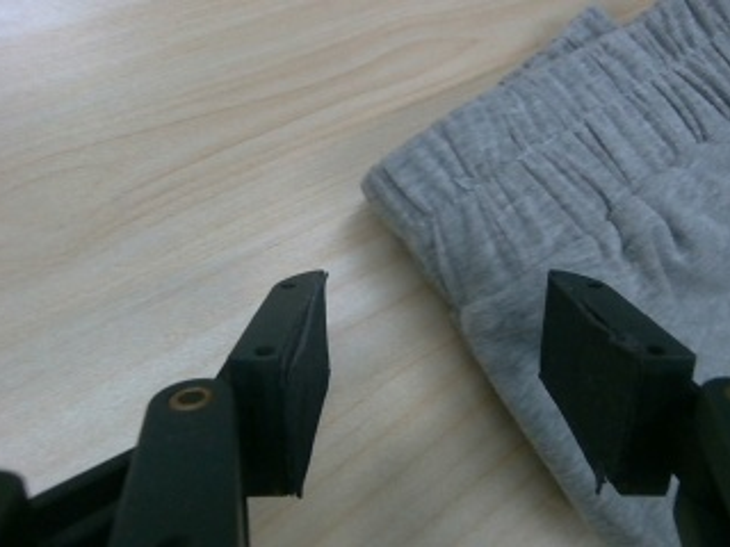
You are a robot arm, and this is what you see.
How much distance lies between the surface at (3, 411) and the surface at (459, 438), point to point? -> That's roughly 11.0 cm.
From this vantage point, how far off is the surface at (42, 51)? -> About 14.9 cm from the camera.
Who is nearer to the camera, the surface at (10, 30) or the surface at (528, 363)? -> The surface at (528, 363) is in front.
